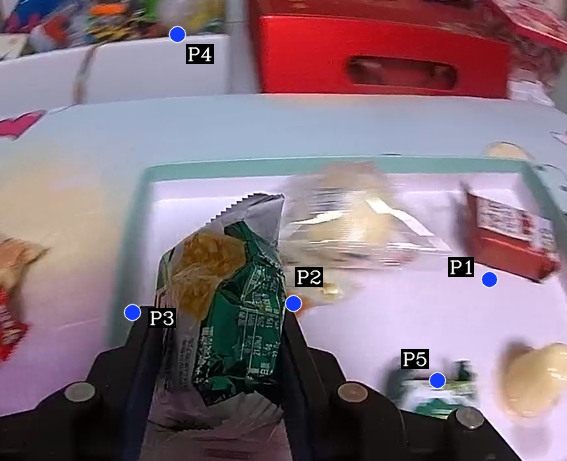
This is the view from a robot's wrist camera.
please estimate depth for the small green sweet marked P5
~7 inches
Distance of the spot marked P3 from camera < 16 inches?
Yes
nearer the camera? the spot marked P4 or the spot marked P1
The spot marked P1
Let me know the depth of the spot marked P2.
~8 inches
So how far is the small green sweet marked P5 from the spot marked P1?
~4 inches
